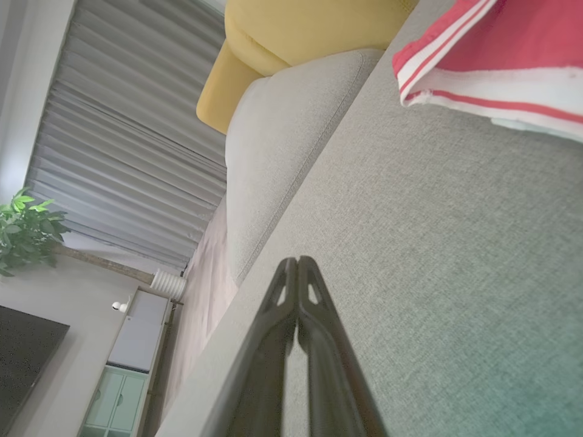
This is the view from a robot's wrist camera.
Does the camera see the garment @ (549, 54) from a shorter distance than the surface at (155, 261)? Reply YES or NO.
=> YES
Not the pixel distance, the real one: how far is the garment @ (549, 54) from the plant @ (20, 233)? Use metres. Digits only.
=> 3.60
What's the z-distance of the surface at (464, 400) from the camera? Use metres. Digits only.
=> 0.12
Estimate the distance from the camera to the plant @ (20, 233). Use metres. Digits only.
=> 2.65
